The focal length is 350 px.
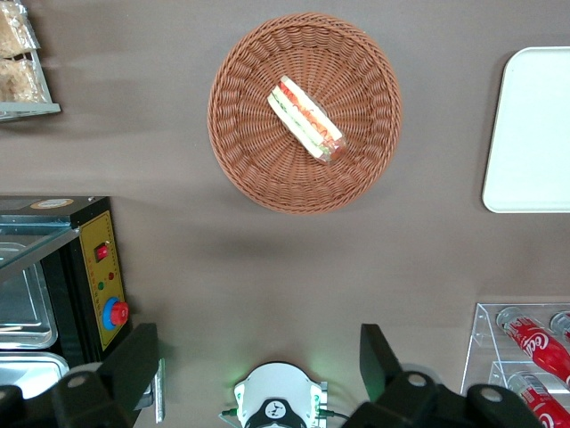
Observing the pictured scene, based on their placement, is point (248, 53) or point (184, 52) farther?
point (184, 52)

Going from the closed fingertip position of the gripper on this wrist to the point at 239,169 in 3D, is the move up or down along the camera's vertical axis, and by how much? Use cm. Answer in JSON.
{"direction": "up", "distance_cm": 13.2}

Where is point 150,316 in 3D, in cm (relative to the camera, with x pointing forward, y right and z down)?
(70.1, -28.0, 20.0)

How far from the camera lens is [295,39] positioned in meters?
0.511

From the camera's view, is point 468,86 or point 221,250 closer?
point 468,86

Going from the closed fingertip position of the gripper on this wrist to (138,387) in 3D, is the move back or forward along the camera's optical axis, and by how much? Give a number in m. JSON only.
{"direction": "back", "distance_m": 0.035}

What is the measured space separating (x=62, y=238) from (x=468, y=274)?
689mm

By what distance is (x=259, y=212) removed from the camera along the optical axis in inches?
24.66

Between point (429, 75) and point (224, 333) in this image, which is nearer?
point (429, 75)

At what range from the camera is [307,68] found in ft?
1.766

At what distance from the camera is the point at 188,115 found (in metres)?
0.575

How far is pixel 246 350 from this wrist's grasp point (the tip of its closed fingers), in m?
0.607

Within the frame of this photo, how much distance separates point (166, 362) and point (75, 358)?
20.6 centimetres

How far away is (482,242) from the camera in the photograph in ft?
2.082

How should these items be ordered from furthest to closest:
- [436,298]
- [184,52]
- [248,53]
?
[436,298]
[184,52]
[248,53]

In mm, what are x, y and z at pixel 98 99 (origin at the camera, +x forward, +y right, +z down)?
(570, -314, -198)

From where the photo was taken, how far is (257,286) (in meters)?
0.674

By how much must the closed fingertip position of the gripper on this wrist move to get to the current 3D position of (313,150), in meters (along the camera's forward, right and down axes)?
(0.303, 0.048, -0.145)

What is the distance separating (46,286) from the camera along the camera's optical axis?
530 mm

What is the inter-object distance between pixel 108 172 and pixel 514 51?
0.697 metres

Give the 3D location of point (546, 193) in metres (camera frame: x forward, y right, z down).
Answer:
(0.602, 0.454, -0.045)

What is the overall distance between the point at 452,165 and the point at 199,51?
461 mm

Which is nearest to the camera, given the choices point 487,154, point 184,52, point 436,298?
point 184,52

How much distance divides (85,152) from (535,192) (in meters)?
0.789

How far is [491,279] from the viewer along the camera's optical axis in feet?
2.162

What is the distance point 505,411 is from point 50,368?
694 millimetres

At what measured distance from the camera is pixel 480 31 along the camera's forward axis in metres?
0.527
